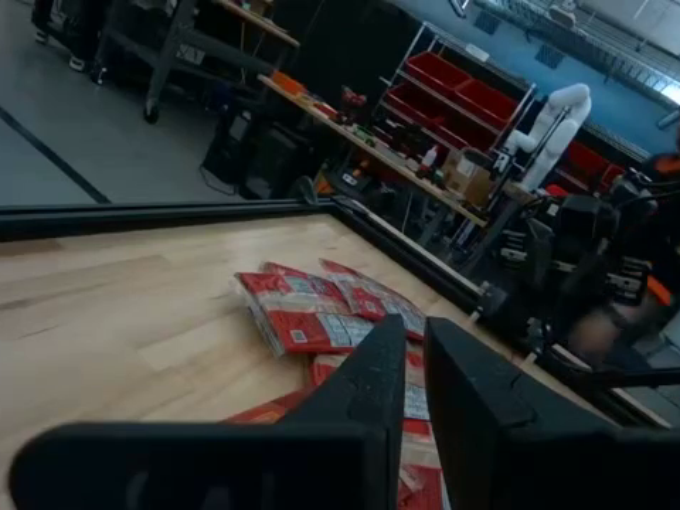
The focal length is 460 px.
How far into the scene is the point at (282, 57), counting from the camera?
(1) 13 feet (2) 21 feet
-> 1
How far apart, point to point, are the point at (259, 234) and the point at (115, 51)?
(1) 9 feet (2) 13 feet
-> 2
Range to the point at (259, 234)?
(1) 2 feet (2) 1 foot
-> 1
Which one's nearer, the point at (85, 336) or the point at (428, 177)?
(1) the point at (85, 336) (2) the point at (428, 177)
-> 1
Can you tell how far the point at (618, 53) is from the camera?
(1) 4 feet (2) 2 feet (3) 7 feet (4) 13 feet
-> 4
